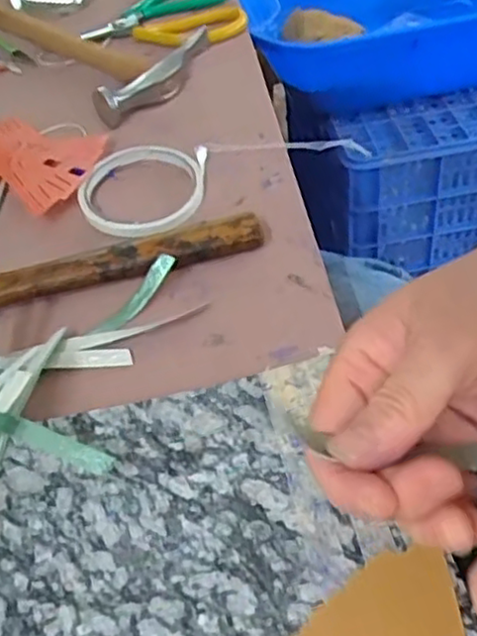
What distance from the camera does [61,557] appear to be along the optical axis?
30.5 cm

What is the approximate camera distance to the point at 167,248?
43.7 cm

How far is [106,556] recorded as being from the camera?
0.994ft

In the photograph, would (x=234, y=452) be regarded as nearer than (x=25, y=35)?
Yes

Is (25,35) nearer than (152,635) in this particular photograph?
No

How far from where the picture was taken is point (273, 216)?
1.554 feet

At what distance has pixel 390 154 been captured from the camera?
41.96 inches

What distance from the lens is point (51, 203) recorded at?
480mm

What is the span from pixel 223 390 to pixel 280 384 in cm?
3.0

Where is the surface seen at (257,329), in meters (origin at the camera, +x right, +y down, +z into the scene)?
(0.011, 0.007, 0.403)

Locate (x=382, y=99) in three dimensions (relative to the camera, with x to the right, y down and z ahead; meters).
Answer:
(0.235, -0.356, 1.138)

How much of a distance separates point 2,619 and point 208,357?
16.8 centimetres

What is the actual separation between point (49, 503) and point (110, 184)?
0.860 ft

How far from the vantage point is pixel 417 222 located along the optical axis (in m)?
1.174

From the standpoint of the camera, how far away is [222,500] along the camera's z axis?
1.037 ft

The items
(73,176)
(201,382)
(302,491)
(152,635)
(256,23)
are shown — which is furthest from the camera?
(256,23)

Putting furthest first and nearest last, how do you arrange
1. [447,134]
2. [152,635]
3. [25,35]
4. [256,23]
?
1. [256,23]
2. [447,134]
3. [25,35]
4. [152,635]

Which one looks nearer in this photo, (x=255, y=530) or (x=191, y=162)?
(x=255, y=530)

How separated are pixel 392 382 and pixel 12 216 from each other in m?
0.400

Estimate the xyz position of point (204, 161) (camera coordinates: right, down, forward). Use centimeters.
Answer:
(-2.5, -11.4, 51.6)

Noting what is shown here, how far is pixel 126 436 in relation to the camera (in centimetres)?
34.5

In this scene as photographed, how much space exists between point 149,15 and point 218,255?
0.356m

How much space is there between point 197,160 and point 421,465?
34.9 centimetres
